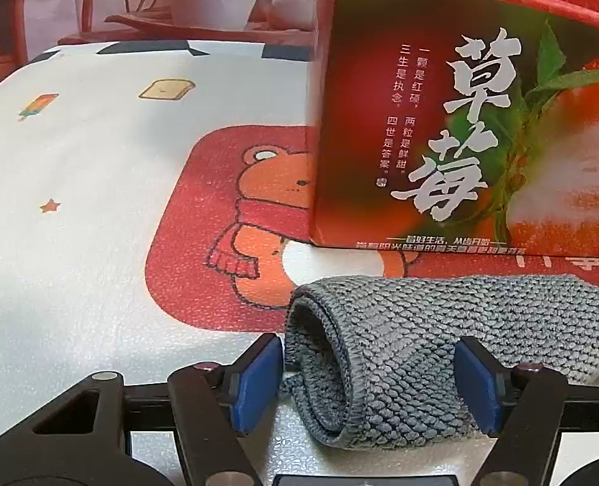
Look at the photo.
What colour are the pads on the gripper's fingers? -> The pads on the gripper's fingers are blue.
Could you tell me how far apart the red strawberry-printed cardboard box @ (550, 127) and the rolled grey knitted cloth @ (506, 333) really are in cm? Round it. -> 9 cm
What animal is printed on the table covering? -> a cartoon bear
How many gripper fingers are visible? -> two
